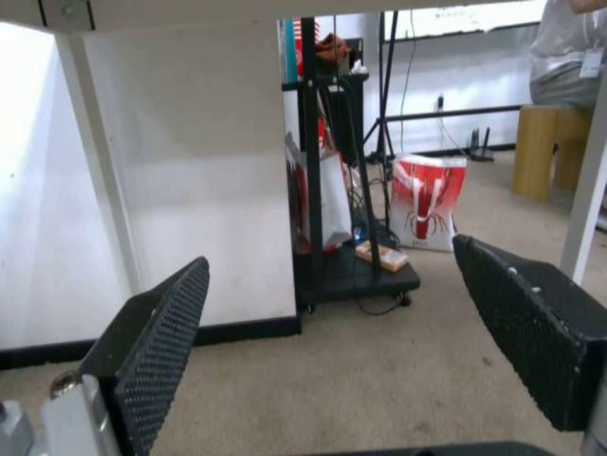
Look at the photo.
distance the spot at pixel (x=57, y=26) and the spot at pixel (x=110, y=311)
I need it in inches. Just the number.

23.0

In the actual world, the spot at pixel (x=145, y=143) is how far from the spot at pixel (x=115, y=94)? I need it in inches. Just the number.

4.3

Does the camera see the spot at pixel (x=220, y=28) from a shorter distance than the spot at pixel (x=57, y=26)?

no

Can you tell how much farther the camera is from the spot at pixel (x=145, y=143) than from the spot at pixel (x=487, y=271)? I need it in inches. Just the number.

26.9

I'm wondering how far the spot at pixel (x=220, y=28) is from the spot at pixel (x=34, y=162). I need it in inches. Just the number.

21.7

